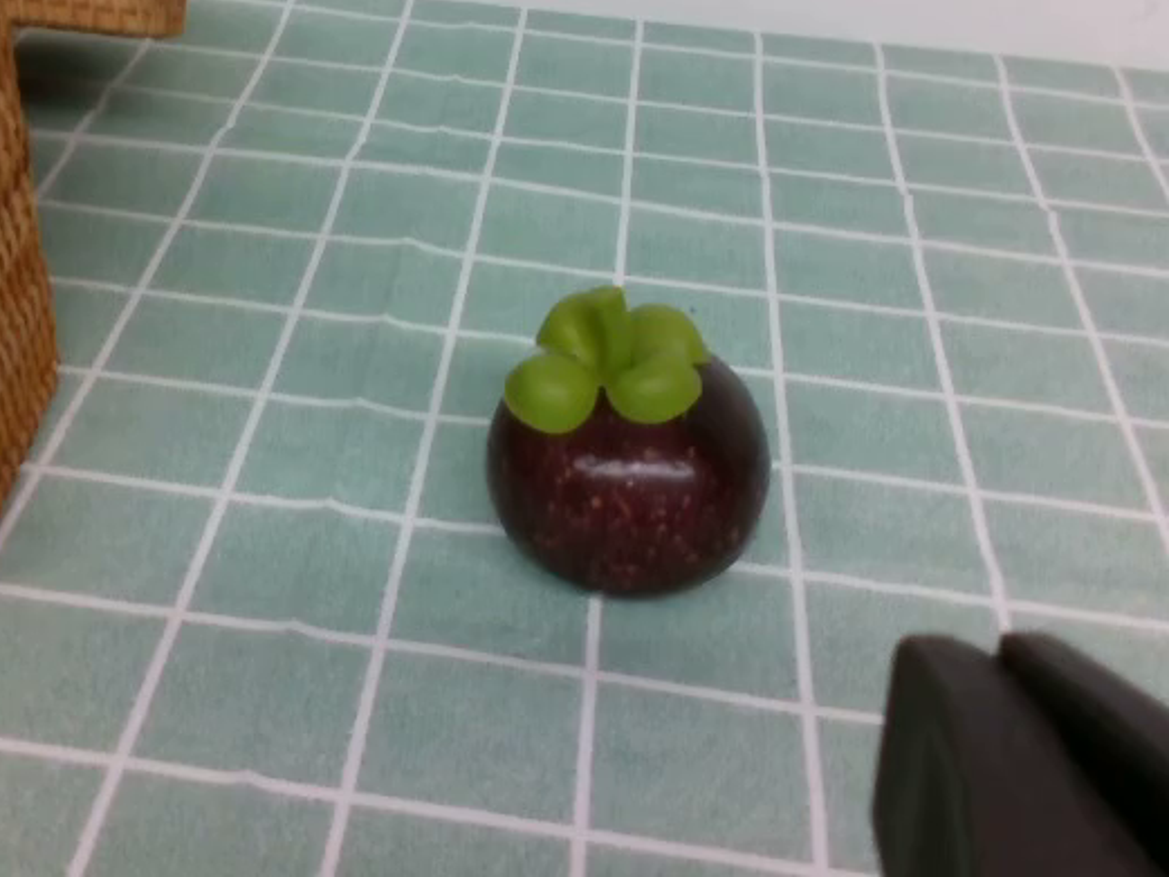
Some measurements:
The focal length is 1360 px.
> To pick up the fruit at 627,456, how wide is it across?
I'd estimate 62 millimetres.
